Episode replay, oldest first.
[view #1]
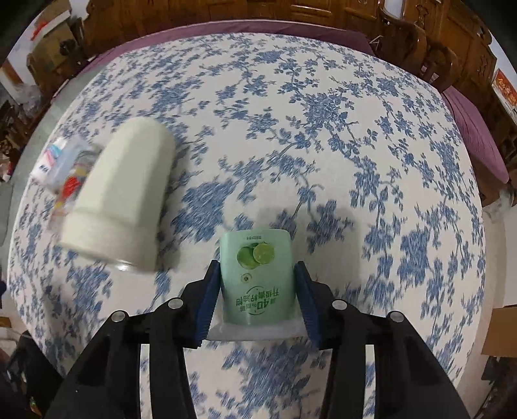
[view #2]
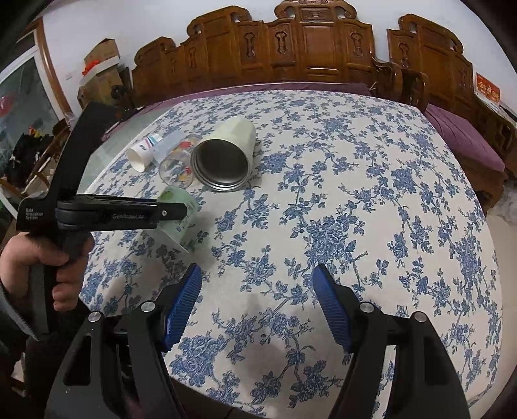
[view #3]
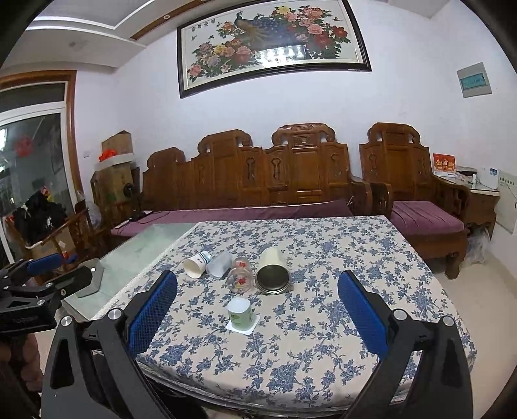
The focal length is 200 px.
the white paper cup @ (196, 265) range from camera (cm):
57.8
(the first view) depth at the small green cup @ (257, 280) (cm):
10.2
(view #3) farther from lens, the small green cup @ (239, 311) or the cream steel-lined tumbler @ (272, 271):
cream steel-lined tumbler
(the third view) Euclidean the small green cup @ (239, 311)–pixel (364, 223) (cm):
69.2
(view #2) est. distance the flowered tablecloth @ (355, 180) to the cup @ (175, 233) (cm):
26.3
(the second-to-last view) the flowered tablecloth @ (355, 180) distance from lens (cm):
27.9
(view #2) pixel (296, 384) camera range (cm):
13.4
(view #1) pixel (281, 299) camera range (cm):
10.2
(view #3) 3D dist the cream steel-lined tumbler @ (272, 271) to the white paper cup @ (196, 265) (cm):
23.7
